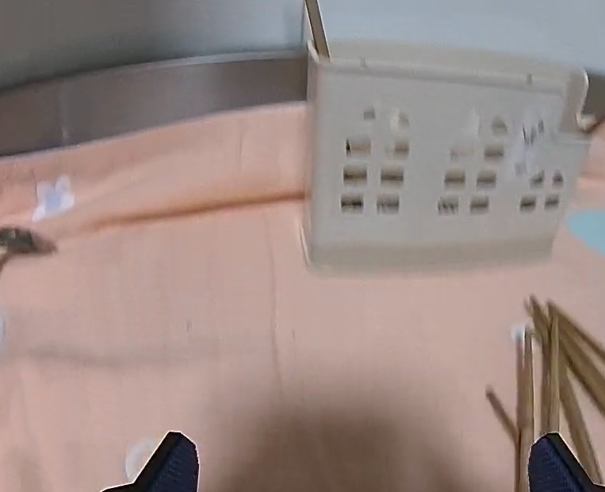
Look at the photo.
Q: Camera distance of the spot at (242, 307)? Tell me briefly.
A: The spot at (242, 307) has a depth from the camera of 29.7 cm.
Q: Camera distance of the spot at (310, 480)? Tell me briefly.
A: The spot at (310, 480) has a depth from the camera of 20.7 cm.
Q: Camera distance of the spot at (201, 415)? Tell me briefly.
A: The spot at (201, 415) has a depth from the camera of 23.5 cm.
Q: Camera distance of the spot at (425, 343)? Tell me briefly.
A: The spot at (425, 343) has a depth from the camera of 27.7 cm.
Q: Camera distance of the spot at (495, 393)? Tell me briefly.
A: The spot at (495, 393) has a depth from the camera of 24.6 cm.
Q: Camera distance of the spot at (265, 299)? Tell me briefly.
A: The spot at (265, 299) has a depth from the camera of 30.4 cm.
